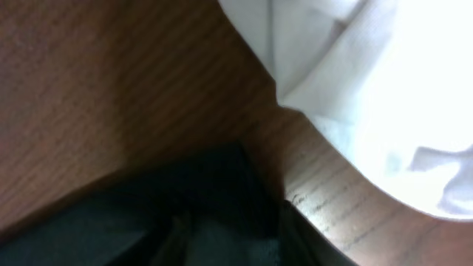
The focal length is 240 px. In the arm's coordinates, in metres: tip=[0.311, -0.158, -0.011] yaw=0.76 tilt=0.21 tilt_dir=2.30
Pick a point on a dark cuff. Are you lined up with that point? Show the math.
Dark cuff: at (214, 177)
Where the gripper would land: (233, 216)
Error right in the image ~ -0.007 m
Error up in the image ~ 0.017 m
Image right, in the arm's axes = (cos(yaw), sin(yaw)) = (cos(0.76), sin(0.76)) = (0.725, 0.689)
Image up, in the arm's axes = (-sin(yaw), cos(yaw)) = (-0.689, 0.725)
Move = error right * image right + error up * image up = -0.007 * (0.725, 0.689) + 0.017 * (-0.689, 0.725) = (-0.017, 0.008) m
Goal = tip + move = (0.311, -0.158) + (-0.017, 0.008) = (0.294, -0.150) m
Distance to move = sqrt((-0.017)**2 + 0.008**2) = 0.019 m
Lined up (within 0.02 m)? 0.019 < 0.02, so yes
